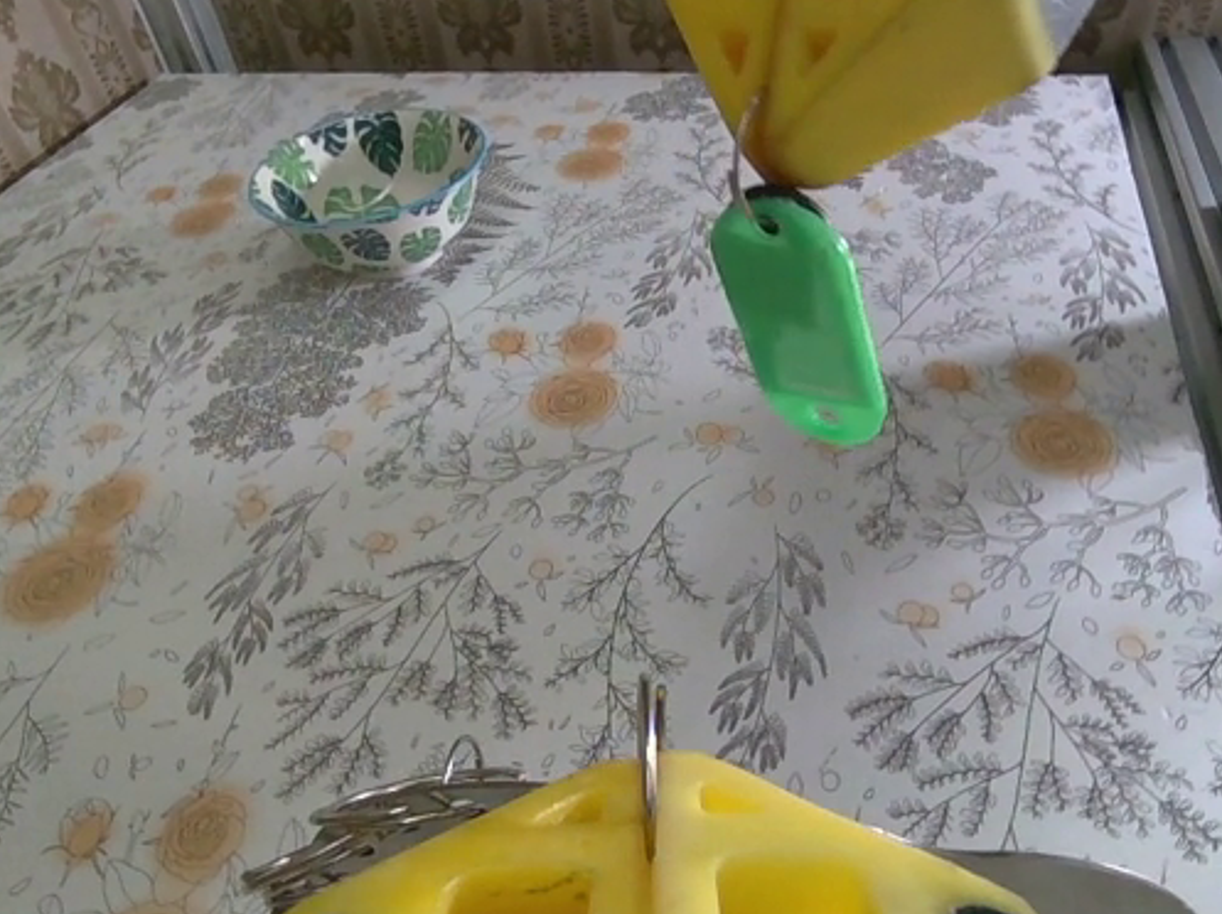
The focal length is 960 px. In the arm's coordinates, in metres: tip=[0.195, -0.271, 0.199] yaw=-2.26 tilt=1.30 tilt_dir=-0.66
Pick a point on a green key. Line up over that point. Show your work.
Green key: at (800, 332)
Where the gripper would land: below the picture
Offset right in the picture ≈ 0.023 m
Offset up in the picture ≈ 0.070 m
Picture right, in the arm's axes = (cos(yaw), sin(yaw)) = (cos(-2.26), sin(-2.26)) = (-0.636, -0.772)
Picture up, in the arm's axes = (-sin(yaw), cos(yaw)) = (0.772, -0.636)
Move = offset right * picture right + offset up * picture up = 0.023 * (-0.636, -0.772) + 0.070 * (0.772, -0.636) = (0.039, -0.062) m
Goal = tip + move = (0.195, -0.271) + (0.039, -0.062) = (0.234, -0.333) m
Distance to move = sqrt(0.039^2 + (-0.062)^2) = 0.073 m
Lined up before the move (within 0.02 m)? 0.073 >= 0.02, so no
